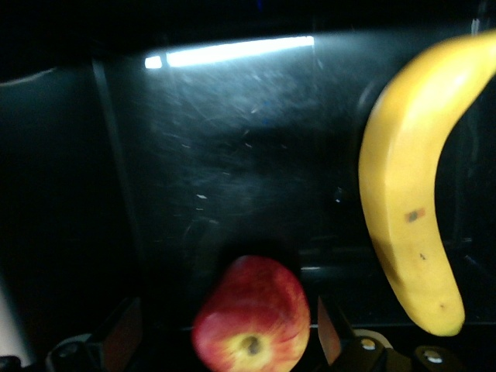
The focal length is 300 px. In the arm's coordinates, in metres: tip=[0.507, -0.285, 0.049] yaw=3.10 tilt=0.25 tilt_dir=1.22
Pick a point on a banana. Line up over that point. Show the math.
Banana: at (415, 112)
Spot straight below the gripper: (233, 295)
Error right in the picture ≈ 0.094 m
Error up in the picture ≈ 0.099 m
Picture right, in the arm's axes = (cos(yaw), sin(yaw)) = (cos(3.10), sin(3.10)) = (-0.999, 0.042)
Picture up, in the arm's axes = (-sin(yaw), cos(yaw)) = (-0.042, -0.999)
Move = error right × picture right + error up × picture up = 0.094 × (-0.999, 0.042) + 0.099 × (-0.042, -0.999) = (-0.098, -0.095) m
Target = tip + move = (0.507, -0.285) + (-0.098, -0.095) = (0.409, -0.380) m
Length of the move = √((-0.098)² + (-0.095)²) = 0.136 m
Lined up to begin with (within 0.02 m)? 0.136 ≥ 0.02, so no
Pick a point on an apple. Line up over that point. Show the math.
Apple: at (252, 325)
Spot straight below the gripper: (233, 295)
Error right in the picture ≈ 0.011 m
Error up in the picture ≈ -0.012 m
Picture right, in the arm's axes = (cos(yaw), sin(yaw)) = (cos(3.10), sin(3.10)) = (-0.999, 0.042)
Picture up, in the arm's axes = (-sin(yaw), cos(yaw)) = (-0.042, -0.999)
Move = error right × picture right + error up × picture up = 0.011 × (-0.999, 0.042) + (-0.012) × (-0.042, -0.999) = (-0.010, 0.012) m
Target = tip + move = (0.507, -0.285) + (-0.010, 0.012) = (0.497, -0.273) m
Length of the move = √((-0.010)² + 0.012²) = 0.016 m
Lined up to begin with (within 0.02 m)? 0.016 < 0.02, so yes
